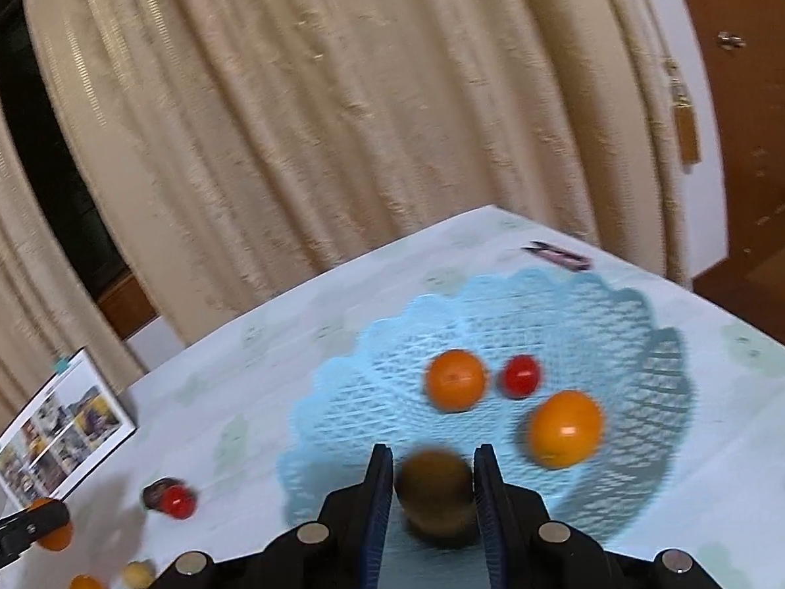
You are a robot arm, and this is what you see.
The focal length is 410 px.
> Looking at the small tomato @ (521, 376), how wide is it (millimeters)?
It's about 29 millimeters across.
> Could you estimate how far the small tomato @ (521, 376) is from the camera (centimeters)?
Estimated at 23.5 centimeters.
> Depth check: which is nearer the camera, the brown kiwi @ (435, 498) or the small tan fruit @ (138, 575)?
The closer one is the brown kiwi.
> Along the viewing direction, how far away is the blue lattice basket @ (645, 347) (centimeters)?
About 19.0 centimeters from the camera.
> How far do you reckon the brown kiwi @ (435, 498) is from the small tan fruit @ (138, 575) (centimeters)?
Approximately 27.6 centimeters.
